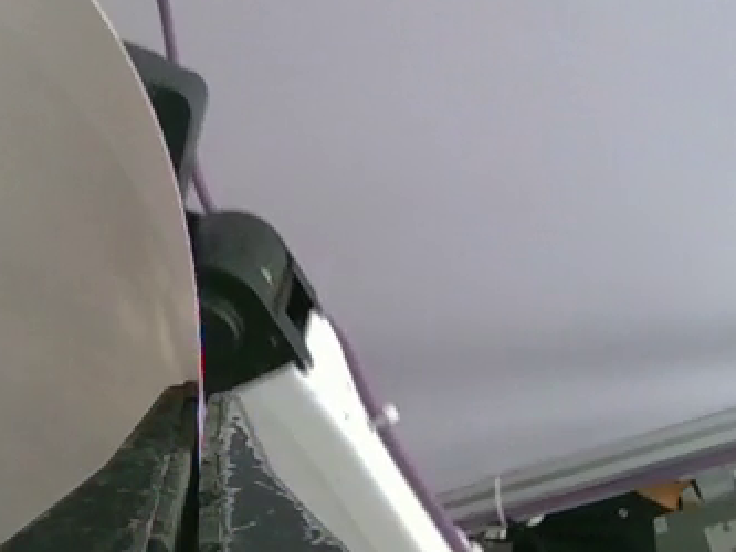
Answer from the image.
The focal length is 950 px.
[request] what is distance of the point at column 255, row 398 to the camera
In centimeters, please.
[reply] 43.3 cm
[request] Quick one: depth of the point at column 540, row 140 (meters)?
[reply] 0.710 m
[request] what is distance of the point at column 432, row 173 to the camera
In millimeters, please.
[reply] 717 mm
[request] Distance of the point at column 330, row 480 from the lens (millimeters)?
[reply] 458 mm
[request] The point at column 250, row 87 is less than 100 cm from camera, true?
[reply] yes
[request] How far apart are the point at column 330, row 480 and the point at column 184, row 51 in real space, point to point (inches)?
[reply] 13.3 in
